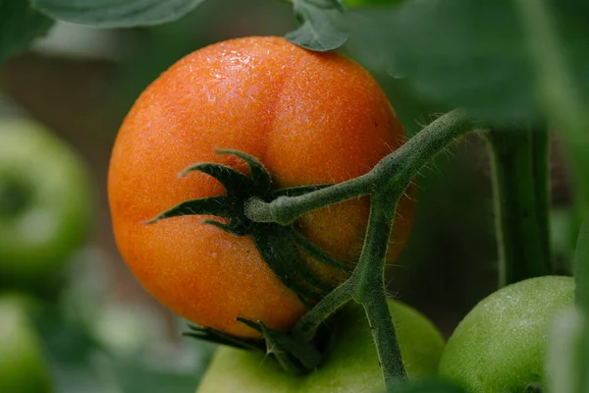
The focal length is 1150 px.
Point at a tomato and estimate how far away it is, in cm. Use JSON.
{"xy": [261, 126], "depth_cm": 27.5}
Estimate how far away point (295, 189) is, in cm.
27.0
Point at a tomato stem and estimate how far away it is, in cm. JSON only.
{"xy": [371, 180], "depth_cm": 25.7}
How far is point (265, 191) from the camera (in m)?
0.273
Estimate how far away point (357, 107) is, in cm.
27.8
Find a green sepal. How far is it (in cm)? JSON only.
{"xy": [200, 208], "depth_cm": 26.7}
